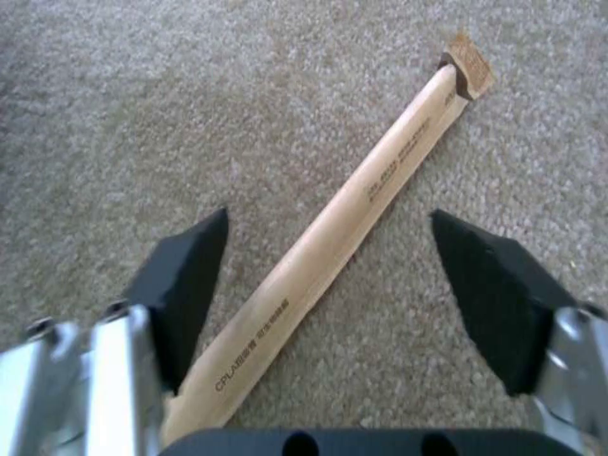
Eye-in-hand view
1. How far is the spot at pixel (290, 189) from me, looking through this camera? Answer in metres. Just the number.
0.138
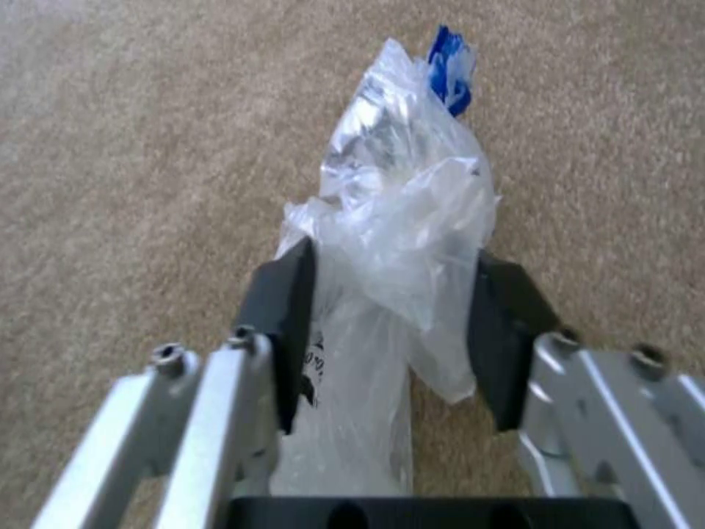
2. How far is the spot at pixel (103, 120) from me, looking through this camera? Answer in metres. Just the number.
0.262
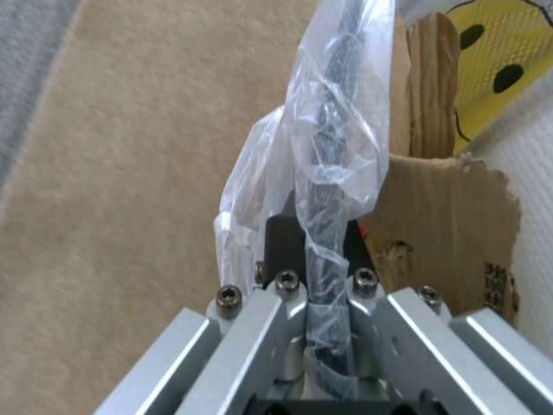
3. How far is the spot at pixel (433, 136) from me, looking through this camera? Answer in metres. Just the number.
0.145
